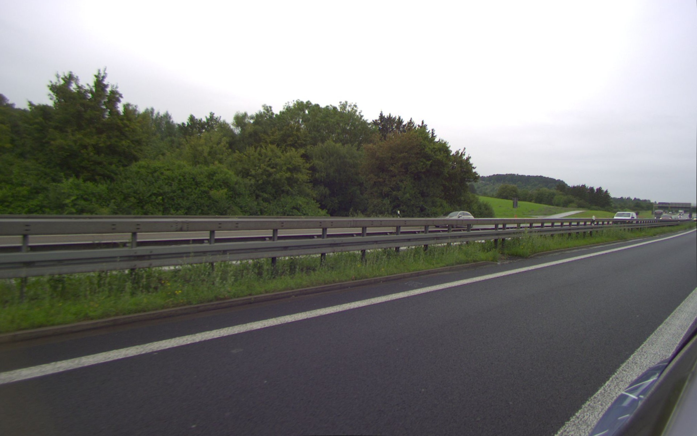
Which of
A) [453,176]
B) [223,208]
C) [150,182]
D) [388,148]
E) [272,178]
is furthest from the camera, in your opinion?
[453,176]

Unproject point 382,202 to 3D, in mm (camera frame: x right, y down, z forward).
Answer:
(3744, -1099, 35432)

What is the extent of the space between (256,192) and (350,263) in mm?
19709

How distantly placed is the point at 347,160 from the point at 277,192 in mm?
17293

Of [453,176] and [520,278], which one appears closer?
[520,278]

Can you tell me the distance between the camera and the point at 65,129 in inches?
804

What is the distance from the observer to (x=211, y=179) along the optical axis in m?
23.7

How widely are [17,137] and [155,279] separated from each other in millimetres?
21259

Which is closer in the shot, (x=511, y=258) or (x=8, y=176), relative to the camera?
(x=511, y=258)

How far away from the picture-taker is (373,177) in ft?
119

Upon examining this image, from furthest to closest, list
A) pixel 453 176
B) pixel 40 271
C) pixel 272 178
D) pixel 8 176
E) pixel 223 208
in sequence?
pixel 453 176 → pixel 272 178 → pixel 223 208 → pixel 8 176 → pixel 40 271

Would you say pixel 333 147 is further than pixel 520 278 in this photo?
Yes

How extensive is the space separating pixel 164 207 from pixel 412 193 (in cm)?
2356

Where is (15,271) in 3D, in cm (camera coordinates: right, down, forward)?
(-428, 73, 470)

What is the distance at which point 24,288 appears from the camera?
5476mm

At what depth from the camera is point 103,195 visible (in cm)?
1963

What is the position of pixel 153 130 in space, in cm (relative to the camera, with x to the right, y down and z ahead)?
(-3681, -1548, 6979)

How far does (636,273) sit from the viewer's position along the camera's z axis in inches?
363

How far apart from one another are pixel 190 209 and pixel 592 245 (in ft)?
73.8

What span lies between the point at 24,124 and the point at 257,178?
14.2 meters

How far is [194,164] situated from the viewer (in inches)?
1042

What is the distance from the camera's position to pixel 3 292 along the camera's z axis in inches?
203

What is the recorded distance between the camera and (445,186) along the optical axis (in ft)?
143
